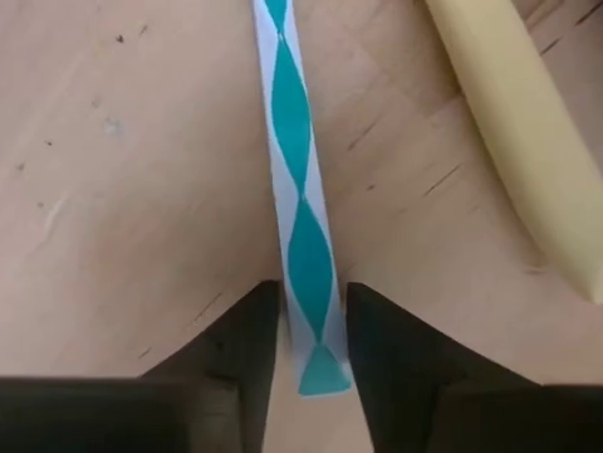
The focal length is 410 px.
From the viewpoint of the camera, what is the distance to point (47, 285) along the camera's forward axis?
0.315 feet

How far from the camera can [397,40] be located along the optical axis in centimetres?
9.2

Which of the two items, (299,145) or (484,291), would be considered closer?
(299,145)

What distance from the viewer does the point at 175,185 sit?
0.094 m

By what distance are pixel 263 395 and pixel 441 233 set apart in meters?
0.058

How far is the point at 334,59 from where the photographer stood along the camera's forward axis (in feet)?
0.300

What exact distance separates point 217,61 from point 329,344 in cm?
6.9

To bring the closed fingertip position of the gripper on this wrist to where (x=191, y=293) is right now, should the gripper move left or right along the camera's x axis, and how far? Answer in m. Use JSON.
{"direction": "left", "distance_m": 0.032}

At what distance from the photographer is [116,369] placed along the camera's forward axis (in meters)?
0.103

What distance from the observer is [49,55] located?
85 millimetres

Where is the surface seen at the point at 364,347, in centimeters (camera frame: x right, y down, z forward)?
(1.4, 2.6, 8.9)

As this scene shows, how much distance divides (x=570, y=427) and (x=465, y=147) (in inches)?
2.91

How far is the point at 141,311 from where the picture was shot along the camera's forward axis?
100mm

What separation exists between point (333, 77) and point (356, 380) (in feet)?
0.229

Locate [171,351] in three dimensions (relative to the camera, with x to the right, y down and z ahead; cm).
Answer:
(-3.4, 3.2, 10.3)

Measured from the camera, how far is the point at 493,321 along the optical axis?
110mm

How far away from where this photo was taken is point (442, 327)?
10.9 cm

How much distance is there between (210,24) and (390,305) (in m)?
0.072

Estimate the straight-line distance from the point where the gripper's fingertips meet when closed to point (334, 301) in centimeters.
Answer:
1.6

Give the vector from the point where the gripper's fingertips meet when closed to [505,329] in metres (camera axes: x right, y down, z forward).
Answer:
(0.050, 0.008, 0.002)

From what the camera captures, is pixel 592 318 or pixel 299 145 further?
pixel 592 318

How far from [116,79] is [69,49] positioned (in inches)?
0.45

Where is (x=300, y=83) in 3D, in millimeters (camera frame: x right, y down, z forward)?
(0, -29, 84)
